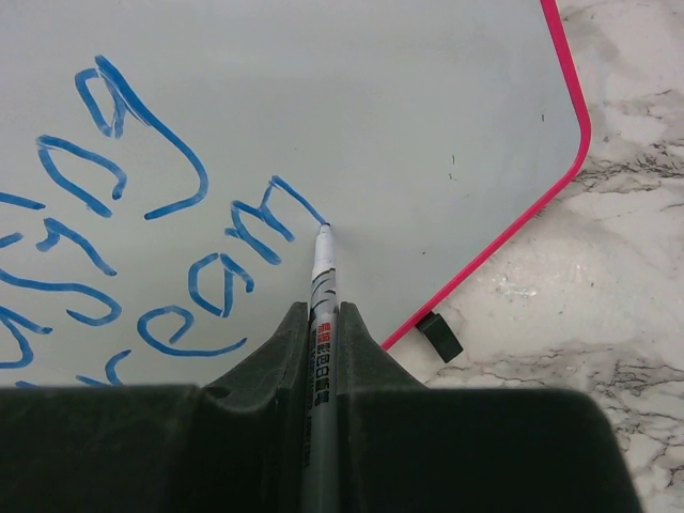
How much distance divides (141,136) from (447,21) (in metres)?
0.126

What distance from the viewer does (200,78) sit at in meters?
0.145

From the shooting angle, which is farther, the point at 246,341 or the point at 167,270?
the point at 246,341

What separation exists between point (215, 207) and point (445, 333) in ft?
0.437

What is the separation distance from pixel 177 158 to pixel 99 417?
138 millimetres

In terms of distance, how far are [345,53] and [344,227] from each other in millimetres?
72

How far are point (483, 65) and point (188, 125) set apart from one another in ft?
0.412

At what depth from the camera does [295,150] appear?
16.8 cm

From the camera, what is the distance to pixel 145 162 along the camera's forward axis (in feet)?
0.496

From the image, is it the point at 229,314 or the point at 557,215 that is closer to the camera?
the point at 229,314

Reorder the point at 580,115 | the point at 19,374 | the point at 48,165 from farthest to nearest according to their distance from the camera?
the point at 580,115, the point at 19,374, the point at 48,165

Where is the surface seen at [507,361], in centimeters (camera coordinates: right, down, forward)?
(9.4, 6.0, 24.3)

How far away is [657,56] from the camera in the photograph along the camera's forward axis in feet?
0.818

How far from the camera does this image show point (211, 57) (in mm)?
143

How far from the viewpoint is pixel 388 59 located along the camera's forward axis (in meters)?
0.165

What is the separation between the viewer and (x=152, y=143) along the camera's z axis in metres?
0.149

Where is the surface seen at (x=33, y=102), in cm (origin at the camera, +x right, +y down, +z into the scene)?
(-9.8, -5.0, 13.1)

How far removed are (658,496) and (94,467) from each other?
11.42 inches

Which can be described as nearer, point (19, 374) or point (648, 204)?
point (19, 374)

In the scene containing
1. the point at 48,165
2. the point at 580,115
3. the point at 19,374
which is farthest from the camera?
the point at 580,115

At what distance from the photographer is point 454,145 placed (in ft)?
0.635

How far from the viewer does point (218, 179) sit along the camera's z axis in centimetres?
16.3

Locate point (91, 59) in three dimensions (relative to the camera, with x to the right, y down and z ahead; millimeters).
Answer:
(-81, -63, 132)
